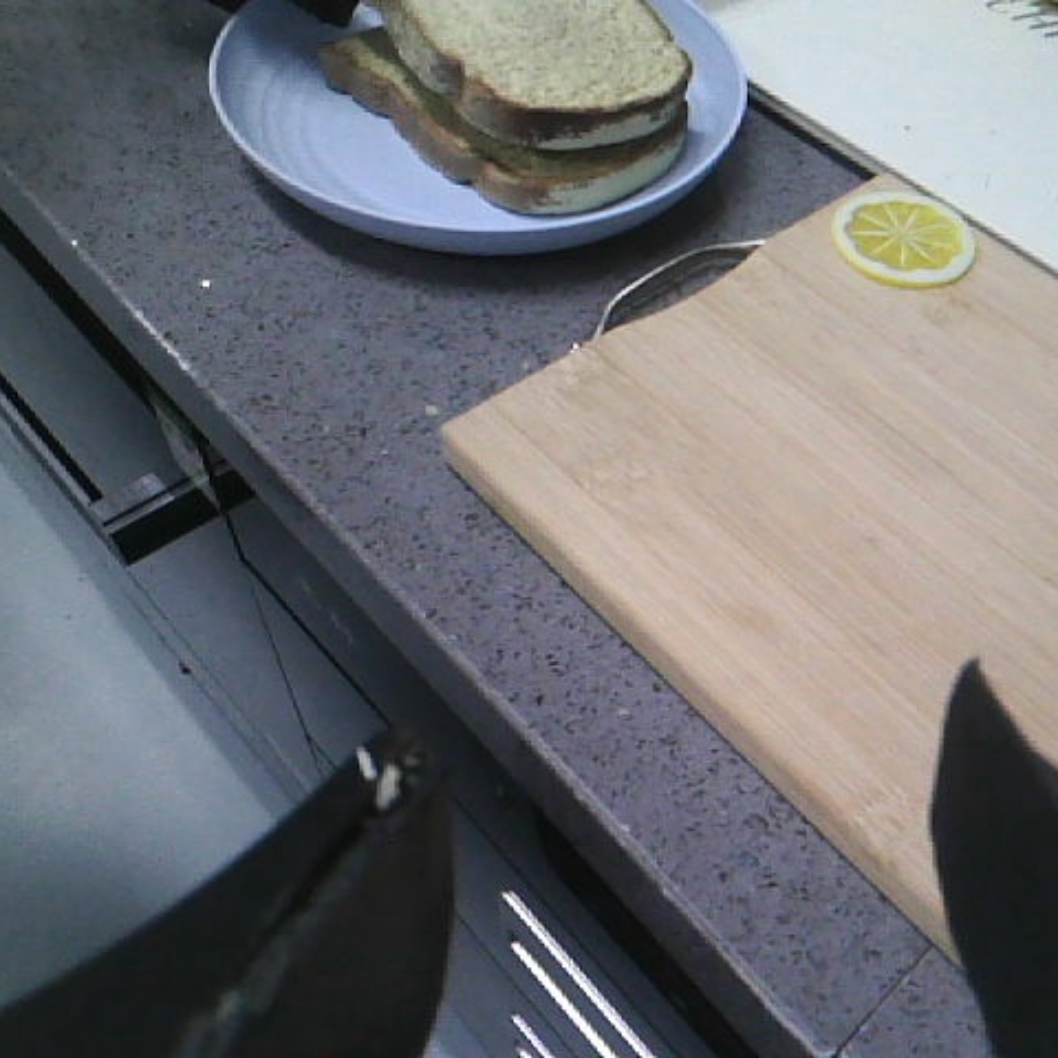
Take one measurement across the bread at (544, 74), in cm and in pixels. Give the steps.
Actual span ≈ 10.8 cm
Endpoints: (417, 74), (688, 74)
Span in the image = 688 - 417 = 271 px
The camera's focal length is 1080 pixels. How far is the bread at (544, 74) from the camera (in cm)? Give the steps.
Depth = focal length * actual span / span in the image = 1080 * 10.8 / 271 = 43.0 cm
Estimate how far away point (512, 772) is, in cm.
32.8
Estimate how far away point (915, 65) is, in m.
0.555
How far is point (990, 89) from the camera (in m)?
0.548
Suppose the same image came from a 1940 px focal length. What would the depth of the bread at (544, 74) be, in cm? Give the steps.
Depth = focal length * actual span / span in the image = 1940 * 10.8 / 271 = 77.3 cm
